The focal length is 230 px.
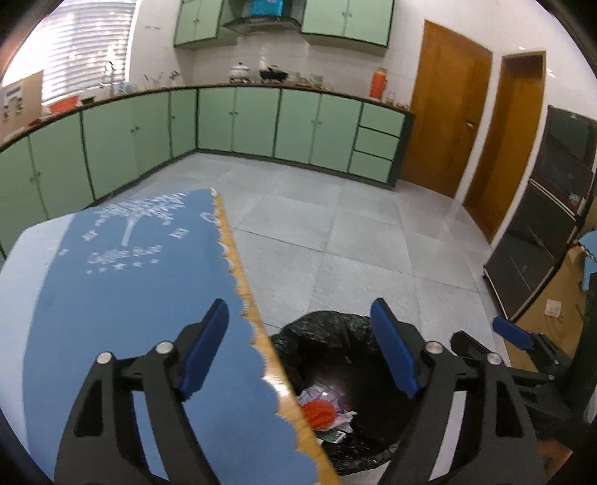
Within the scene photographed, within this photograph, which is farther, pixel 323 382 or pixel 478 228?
pixel 478 228

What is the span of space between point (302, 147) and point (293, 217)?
3.207ft

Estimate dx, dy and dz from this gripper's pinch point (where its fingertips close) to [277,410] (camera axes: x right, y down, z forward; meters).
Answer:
(-0.019, 0.107, 0.027)

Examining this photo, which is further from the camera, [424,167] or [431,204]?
[424,167]

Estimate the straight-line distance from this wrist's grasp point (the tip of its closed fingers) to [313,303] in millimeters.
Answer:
801

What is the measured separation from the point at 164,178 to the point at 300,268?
149.3cm

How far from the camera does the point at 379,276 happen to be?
1.088m

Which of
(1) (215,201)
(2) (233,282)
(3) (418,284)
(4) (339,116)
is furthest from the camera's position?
(4) (339,116)

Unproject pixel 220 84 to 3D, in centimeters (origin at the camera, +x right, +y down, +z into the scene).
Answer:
(-80.8, -163.2, 180.9)

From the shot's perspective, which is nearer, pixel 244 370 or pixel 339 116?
pixel 244 370

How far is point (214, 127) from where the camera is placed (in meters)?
2.086

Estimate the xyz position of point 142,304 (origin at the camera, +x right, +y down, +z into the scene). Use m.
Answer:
(-0.179, 0.068, 0.209)

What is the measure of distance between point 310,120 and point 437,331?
1.896 m

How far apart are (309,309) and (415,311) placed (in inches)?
19.52

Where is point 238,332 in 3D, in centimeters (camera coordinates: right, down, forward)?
(-6.2, 8.9, 21.4)

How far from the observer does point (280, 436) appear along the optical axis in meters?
0.137

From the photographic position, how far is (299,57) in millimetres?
1905

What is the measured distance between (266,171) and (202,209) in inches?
66.68

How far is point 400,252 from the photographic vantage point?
1273mm

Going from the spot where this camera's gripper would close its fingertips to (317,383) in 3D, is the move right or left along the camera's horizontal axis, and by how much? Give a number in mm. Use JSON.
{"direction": "right", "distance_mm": 43}

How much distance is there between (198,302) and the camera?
0.232 m

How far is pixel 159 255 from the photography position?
0.276 meters

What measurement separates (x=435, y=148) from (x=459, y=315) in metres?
2.046

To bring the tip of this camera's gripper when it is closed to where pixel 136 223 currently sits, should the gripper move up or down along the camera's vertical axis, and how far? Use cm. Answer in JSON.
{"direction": "up", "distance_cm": 7.1}

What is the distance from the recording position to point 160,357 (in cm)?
6.2

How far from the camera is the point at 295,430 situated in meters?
0.143

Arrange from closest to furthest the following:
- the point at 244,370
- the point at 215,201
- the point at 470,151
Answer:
the point at 244,370, the point at 215,201, the point at 470,151
